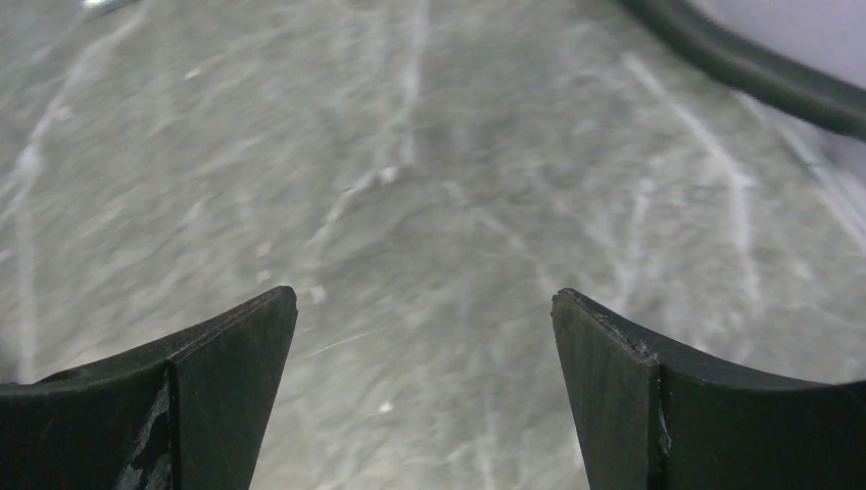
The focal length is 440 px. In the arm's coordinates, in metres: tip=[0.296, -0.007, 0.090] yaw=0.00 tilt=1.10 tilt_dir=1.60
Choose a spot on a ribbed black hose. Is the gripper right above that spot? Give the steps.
Ribbed black hose: at (788, 86)
Going straight down, the gripper lands at: (439, 314)
Error right in the image ≈ 0.188 m
Error up in the image ≈ 0.119 m
Image right, in the arm's axes = (cos(yaw), sin(yaw)) = (cos(0.00), sin(0.00)) = (1.000, 0.000)
Image up, in the arm's axes = (-sin(yaw), cos(yaw)) = (0.000, 1.000)
Move = error right × image right + error up × image up = 0.188 × (1.000, 0.000) + 0.119 × (0.000, 1.000) = (0.188, 0.119) m
Goal = tip + move = (0.296, -0.007) + (0.188, 0.119) = (0.484, 0.112) m
Distance to move = √(0.188² + 0.119²) = 0.222 m
Lined up (within 0.02 m)? 0.222 ≥ 0.02, so no
